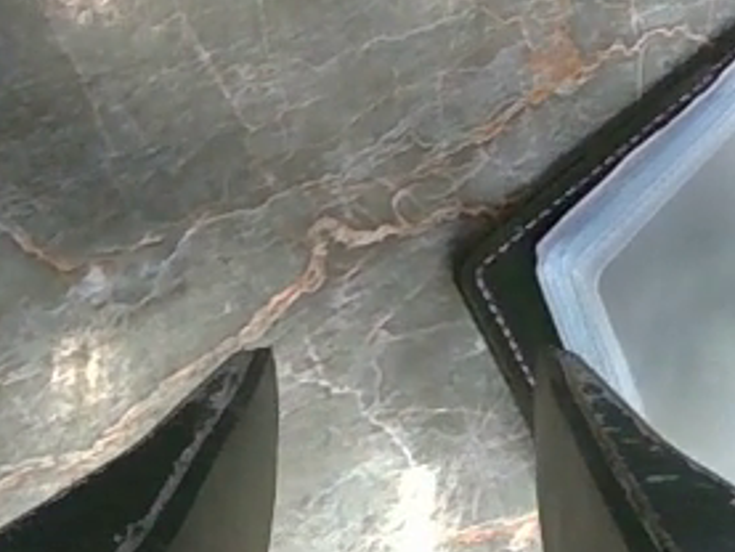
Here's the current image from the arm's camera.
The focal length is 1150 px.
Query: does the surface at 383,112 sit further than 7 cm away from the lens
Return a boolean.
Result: true
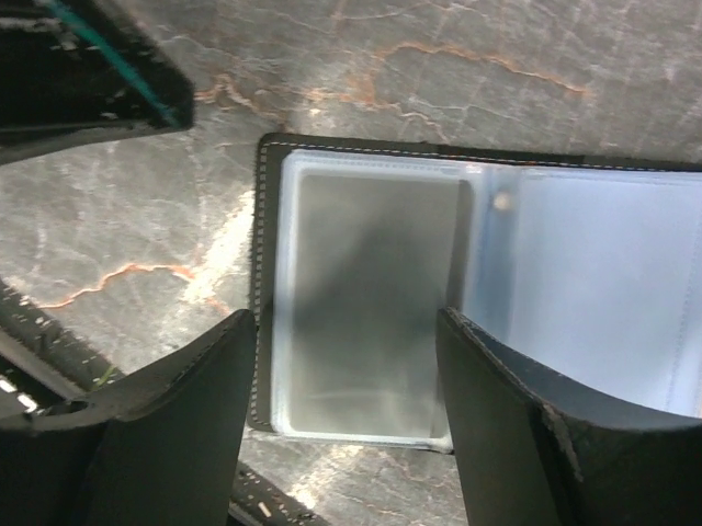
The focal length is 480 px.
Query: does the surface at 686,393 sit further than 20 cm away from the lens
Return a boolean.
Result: false
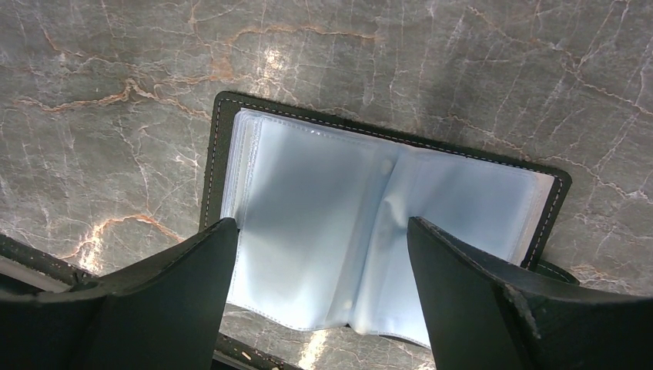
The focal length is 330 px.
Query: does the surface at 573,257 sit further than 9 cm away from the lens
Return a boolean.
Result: true
